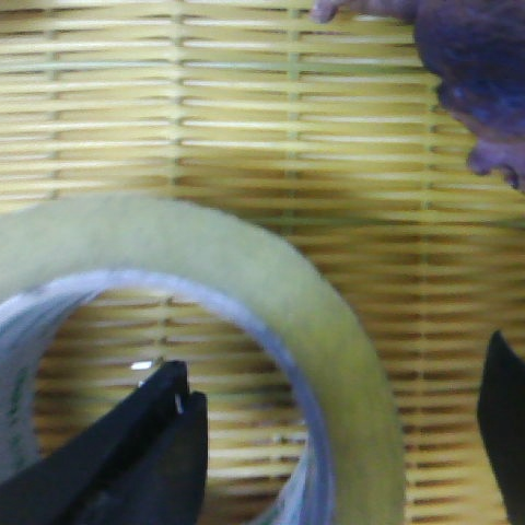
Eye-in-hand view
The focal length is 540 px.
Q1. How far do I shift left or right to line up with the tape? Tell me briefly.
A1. Around 5.5 centimeters left.

